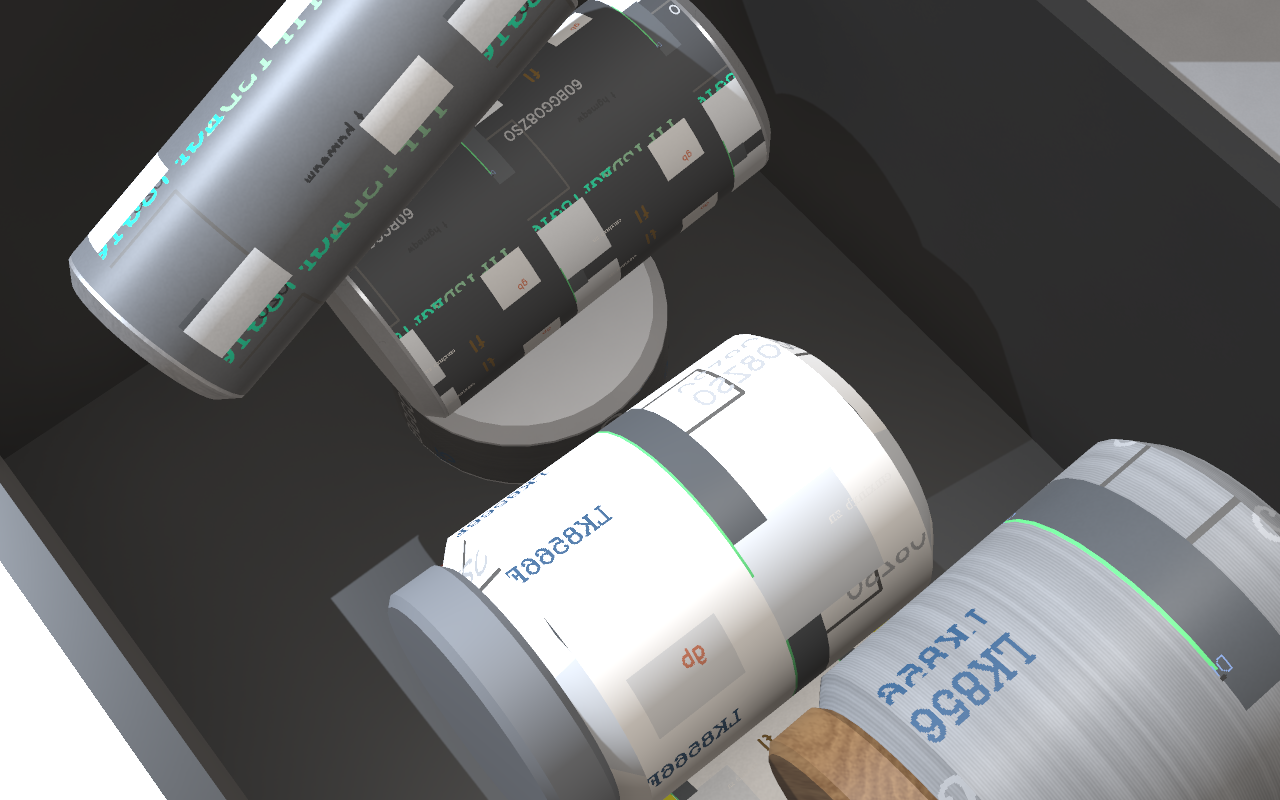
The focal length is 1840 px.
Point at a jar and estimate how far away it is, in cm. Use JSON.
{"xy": [669, 579], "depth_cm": 38.6}
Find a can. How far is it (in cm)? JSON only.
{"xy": [556, 196], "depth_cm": 47.4}
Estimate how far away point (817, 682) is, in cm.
46.7
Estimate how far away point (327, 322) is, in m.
0.57
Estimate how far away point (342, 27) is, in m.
0.42
